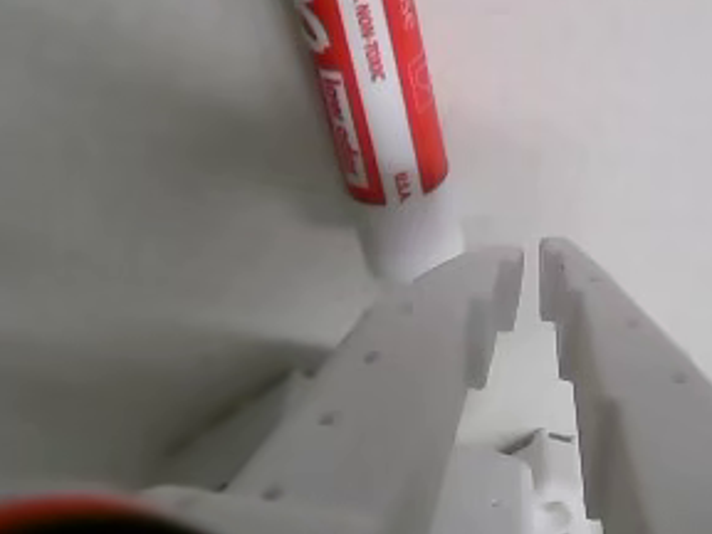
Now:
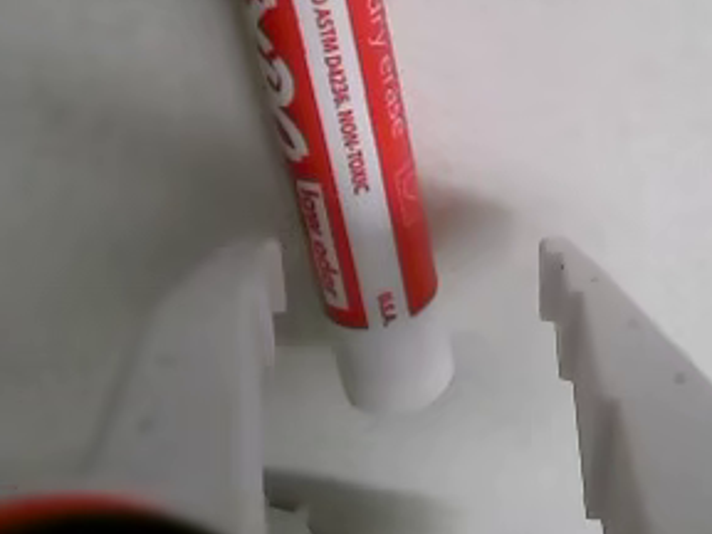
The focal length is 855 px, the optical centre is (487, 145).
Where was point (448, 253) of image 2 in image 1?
[456, 151]
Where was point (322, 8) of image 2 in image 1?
out of view
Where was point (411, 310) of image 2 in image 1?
[425, 188]
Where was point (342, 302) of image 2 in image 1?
[362, 181]
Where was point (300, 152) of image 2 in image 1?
[322, 43]
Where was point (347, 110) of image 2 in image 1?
[364, 4]
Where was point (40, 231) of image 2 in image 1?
[87, 130]
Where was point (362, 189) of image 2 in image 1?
[378, 77]
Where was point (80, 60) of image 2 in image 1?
out of view
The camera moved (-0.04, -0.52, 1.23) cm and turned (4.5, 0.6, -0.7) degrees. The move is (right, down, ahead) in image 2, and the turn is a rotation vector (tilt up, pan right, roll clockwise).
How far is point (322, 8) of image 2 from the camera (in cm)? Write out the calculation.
Same point in image 1: out of view, so can't triangulate
Depth ≈ 10.9 cm
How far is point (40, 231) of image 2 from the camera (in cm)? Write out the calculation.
Same point in image 1: (87, 130)
Lens distortion: small
With the camera's turn undone = (87, 130) rotated by (-4.5, -0.6, 0.7) degrees = (75, 192)
Parallax in y = 192 - 231 = -39 px
Pixels from centre = 192 - 145 = 47 px
Depth = (focal length · move down - pixels from centre · move ahead) / parallax = (855 · (-0.52) - 47 · 1.23) / (-39) = (-444.6 - 57.81) / (-39) = -502.41 / (-39) = 12.9 cm
